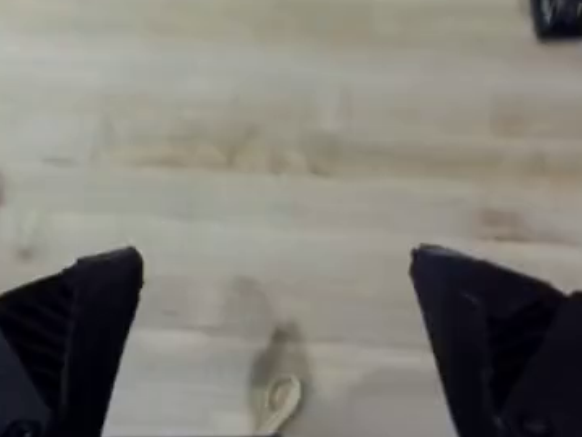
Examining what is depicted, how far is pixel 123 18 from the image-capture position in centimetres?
54.5

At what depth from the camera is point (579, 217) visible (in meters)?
0.474

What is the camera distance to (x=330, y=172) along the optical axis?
1.613 ft

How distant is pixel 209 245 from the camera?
476 mm

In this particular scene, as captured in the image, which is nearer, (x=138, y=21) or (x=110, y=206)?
(x=110, y=206)

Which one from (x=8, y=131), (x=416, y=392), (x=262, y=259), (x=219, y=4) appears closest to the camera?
(x=416, y=392)

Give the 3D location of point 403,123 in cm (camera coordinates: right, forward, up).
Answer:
(9.5, 50.4, 8.0)

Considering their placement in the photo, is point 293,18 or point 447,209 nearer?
point 447,209

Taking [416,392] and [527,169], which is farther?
[527,169]

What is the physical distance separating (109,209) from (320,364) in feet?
0.702

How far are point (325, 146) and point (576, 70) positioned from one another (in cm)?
22.5

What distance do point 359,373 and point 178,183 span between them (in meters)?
0.211

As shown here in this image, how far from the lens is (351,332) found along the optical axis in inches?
17.82

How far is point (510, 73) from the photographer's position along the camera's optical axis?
515mm

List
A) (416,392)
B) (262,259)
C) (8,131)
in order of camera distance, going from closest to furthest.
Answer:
(416,392)
(262,259)
(8,131)

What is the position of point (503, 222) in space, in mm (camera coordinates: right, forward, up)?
(168, 475, -3)

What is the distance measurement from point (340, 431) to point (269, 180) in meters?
0.203

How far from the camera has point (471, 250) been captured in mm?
469

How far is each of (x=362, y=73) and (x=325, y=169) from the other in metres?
0.096

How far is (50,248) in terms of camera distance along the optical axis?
47.9 cm

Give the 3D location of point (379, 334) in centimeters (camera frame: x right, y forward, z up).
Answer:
(6.7, 45.2, -8.8)

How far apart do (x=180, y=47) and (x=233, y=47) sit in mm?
49

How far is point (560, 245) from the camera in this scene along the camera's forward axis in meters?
0.468
